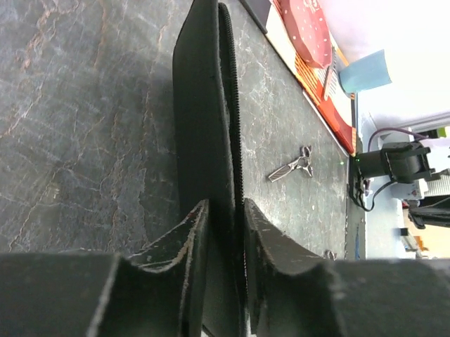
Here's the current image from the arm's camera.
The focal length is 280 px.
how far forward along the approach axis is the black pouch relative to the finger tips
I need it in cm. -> about 6.0 cm
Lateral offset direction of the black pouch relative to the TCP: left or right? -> left
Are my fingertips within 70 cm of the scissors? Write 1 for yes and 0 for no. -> 1
